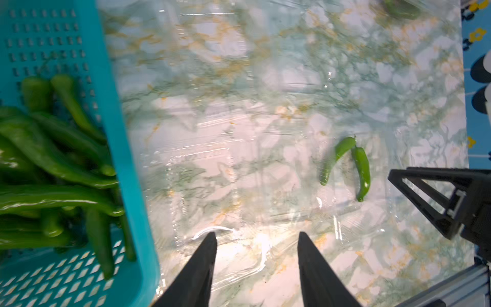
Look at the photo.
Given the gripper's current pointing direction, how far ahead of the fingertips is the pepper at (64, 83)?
~13.5 centimeters.
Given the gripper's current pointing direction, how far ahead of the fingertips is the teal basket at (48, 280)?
~3.7 centimeters.
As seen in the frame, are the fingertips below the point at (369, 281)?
No.
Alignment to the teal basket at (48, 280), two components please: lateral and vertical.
Left: 21.0 centimeters and down: 10.9 centimeters.
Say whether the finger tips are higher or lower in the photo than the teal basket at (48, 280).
Higher.
